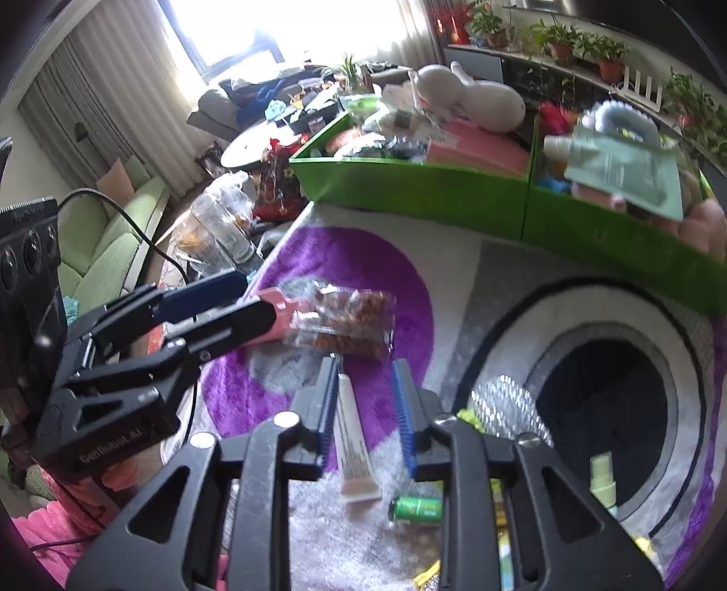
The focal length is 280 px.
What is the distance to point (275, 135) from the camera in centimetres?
92.8

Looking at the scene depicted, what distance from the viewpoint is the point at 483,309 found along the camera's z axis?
209 mm

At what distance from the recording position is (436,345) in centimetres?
20.6

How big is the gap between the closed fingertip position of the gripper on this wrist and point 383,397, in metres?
0.08

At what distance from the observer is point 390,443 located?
17.6cm

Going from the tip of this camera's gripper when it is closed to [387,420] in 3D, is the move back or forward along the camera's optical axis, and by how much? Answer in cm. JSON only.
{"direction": "forward", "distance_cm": 5.7}

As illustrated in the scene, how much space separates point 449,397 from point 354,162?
22.8cm

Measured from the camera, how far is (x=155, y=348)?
106.1 centimetres

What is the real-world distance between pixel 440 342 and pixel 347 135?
284 millimetres

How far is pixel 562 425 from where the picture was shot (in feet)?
0.47

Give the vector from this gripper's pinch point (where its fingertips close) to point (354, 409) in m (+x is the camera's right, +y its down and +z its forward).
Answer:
(-0.009, 0.045, 0.060)

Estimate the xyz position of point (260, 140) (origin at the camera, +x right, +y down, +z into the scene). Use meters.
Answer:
(-0.432, -0.639, 0.959)

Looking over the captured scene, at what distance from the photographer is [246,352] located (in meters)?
0.25

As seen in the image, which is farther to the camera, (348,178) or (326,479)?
(348,178)

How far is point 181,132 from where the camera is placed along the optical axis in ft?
5.38

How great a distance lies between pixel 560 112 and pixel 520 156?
0.11 metres

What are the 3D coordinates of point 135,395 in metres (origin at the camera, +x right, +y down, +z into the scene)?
(-0.078, 0.034, 0.066)

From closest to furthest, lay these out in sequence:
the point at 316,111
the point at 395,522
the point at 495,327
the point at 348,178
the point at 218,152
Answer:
the point at 395,522 → the point at 495,327 → the point at 348,178 → the point at 316,111 → the point at 218,152

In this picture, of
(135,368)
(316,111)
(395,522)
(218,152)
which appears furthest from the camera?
(218,152)

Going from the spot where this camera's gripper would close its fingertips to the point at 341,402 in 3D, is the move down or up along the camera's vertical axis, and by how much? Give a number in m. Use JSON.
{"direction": "down", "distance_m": 0.041}

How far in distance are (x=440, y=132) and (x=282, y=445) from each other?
0.29 m

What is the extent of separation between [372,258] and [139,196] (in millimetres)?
2264

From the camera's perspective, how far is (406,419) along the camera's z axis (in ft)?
0.27

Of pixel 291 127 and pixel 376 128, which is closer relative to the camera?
pixel 376 128

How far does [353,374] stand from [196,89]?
8.070 feet

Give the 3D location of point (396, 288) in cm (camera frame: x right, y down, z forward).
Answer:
(2.7, -0.7, 24.5)

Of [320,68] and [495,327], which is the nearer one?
[495,327]
